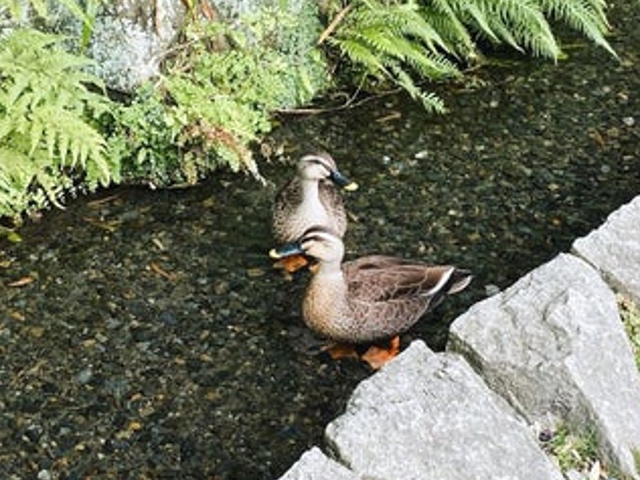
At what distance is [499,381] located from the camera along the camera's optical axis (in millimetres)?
4385

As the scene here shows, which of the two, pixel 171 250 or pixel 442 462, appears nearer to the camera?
pixel 442 462

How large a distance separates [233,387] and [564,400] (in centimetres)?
114

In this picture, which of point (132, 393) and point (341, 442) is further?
point (132, 393)

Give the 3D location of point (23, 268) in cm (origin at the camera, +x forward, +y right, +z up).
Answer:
(541, -115, -11)

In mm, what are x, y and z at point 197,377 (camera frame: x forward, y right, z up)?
(4801, -423, -475)

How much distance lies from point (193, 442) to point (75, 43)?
218cm

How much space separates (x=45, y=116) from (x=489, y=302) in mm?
1975

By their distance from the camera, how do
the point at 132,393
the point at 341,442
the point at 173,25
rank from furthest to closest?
the point at 173,25 → the point at 132,393 → the point at 341,442

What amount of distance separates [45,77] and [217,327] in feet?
4.08

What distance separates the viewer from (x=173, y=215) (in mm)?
5783

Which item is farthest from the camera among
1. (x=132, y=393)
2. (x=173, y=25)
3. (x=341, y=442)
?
(x=173, y=25)

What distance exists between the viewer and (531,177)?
20.1 feet

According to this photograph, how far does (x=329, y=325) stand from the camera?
4.89m

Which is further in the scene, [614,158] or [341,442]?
[614,158]

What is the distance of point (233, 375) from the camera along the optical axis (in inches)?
190

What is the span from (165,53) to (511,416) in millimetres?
2713

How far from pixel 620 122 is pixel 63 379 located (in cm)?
313

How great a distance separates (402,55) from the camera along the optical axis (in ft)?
21.4

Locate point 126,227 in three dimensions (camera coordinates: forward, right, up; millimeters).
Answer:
(5687, -791, 50)

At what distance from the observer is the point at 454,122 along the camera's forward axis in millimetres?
6603

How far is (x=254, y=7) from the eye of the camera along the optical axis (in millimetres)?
6573

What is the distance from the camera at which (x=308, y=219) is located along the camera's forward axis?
5.33 metres
